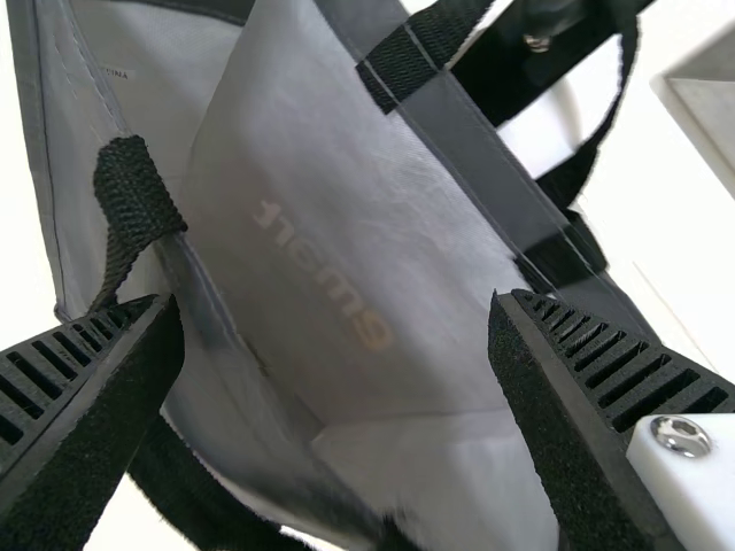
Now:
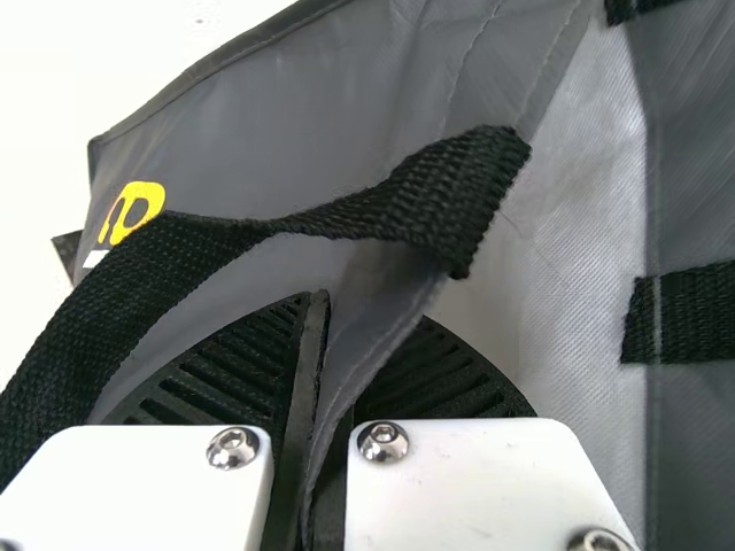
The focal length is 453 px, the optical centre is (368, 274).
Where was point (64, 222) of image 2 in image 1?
out of view
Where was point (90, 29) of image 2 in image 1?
out of view
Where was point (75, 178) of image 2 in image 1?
out of view
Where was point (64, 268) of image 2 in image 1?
out of view
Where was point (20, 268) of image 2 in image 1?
out of view
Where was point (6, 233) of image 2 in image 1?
out of view
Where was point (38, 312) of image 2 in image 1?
out of view
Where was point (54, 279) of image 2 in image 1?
out of view
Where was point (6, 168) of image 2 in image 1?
out of view
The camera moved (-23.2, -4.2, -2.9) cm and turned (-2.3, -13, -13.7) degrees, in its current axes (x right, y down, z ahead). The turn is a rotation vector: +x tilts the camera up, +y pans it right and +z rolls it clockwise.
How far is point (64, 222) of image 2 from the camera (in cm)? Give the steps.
Same point in image 1: out of view, so can't triangulate
Depth by eye ≈ 39.1 cm
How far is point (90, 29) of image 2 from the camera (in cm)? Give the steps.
Same point in image 1: out of view, so can't triangulate
Depth by eye ≈ 43.3 cm
